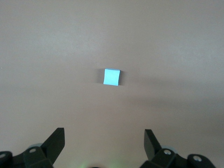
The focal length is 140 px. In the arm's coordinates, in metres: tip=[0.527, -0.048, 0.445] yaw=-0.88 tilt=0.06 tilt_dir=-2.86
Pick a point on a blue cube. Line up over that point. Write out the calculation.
Blue cube: at (112, 76)
Going straight down, the gripper lands at: (113, 84)
Offset right in the image ~ -0.003 m
Offset up in the image ~ 0.040 m
Image right, in the arm's axes = (cos(yaw), sin(yaw)) = (cos(-0.88), sin(-0.88)) = (0.637, -0.771)
Image up, in the arm's axes = (-sin(yaw), cos(yaw)) = (0.771, 0.637)
Move = offset right * image right + offset up * image up = -0.003 * (0.637, -0.771) + 0.040 * (0.771, 0.637) = (0.029, 0.028) m
New position = tip + move = (0.527, -0.048) + (0.029, 0.028) = (0.556, -0.020) m
Distance to move = sqrt(0.029**2 + 0.028**2) = 0.040 m
Lined up before the move (within 0.02 m)? 0.040 >= 0.02, so no
